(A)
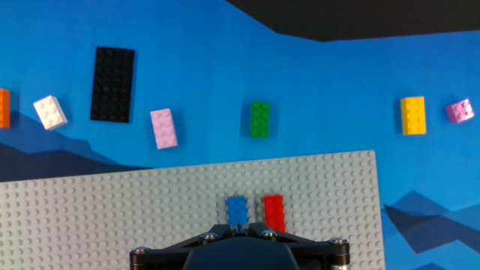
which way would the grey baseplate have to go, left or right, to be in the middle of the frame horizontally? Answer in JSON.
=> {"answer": "right"}
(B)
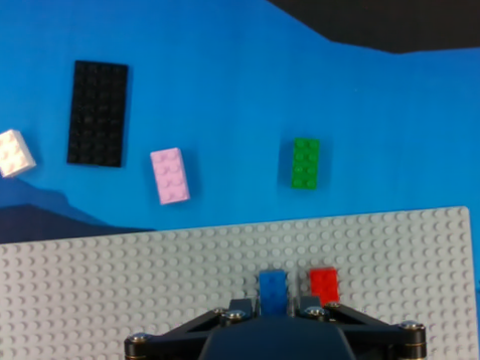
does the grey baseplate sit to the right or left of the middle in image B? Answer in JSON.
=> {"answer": "left"}
